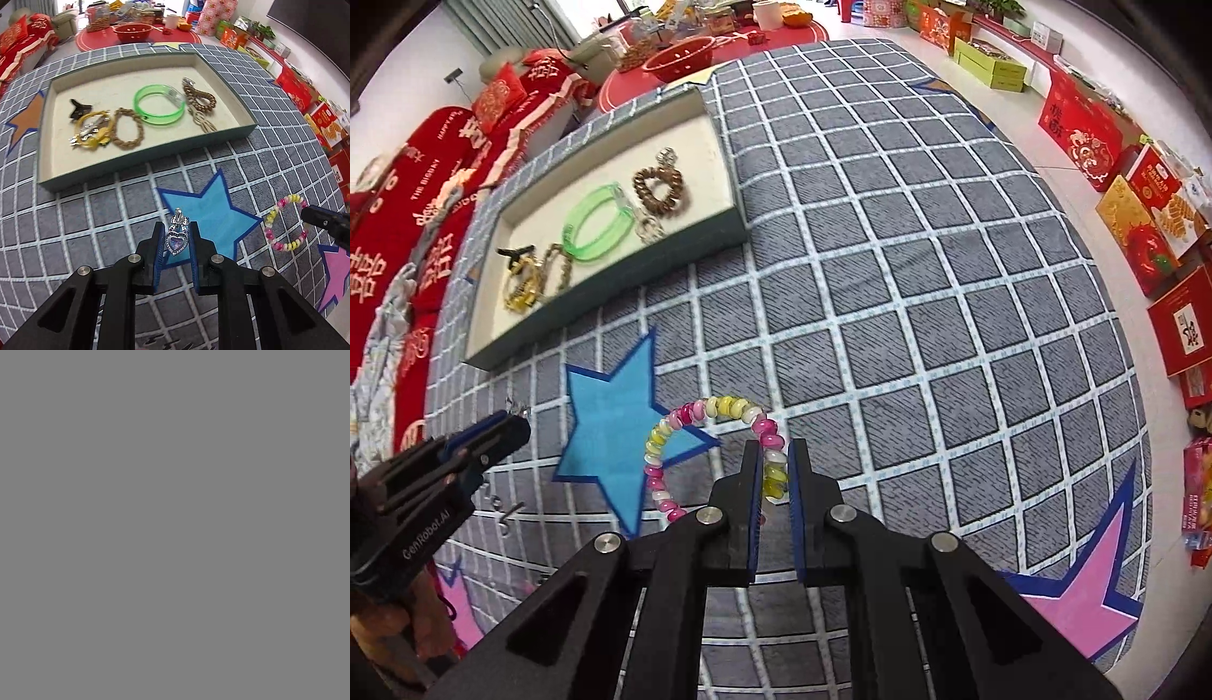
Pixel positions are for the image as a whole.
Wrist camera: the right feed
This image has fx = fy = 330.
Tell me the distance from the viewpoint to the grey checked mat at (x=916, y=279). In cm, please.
17.4 centimetres or so.

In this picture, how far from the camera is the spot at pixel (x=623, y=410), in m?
Roughly 0.193 metres from the viewpoint.

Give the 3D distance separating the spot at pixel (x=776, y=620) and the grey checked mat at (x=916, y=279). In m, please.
It's about 0.206 metres.

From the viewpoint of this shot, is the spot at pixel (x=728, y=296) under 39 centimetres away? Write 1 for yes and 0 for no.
1

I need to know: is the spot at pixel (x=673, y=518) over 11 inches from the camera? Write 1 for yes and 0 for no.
0

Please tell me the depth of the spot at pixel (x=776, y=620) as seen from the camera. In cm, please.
14.1 centimetres.

